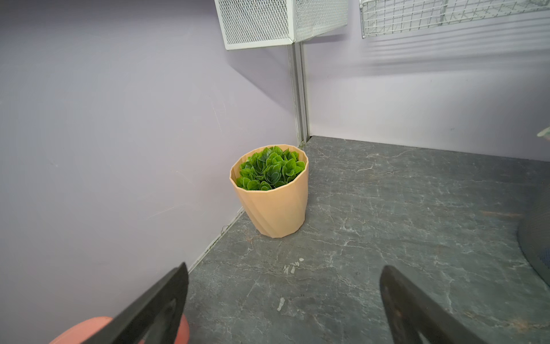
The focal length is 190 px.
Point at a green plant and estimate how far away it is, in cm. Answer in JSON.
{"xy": [272, 167], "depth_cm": 32.5}
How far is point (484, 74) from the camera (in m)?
0.40
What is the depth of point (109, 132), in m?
0.26
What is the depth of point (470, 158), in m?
0.44
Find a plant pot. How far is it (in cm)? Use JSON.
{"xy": [276, 208], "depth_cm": 30.3}
